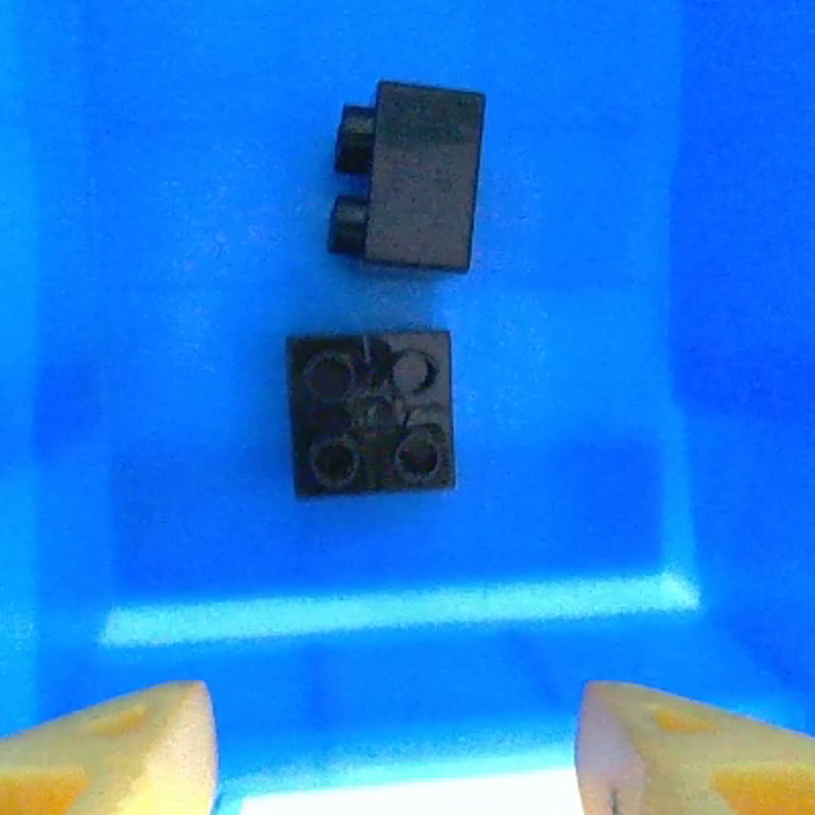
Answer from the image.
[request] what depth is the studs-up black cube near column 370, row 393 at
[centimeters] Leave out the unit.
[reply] 15.5
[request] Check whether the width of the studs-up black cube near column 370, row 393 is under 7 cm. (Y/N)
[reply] Y
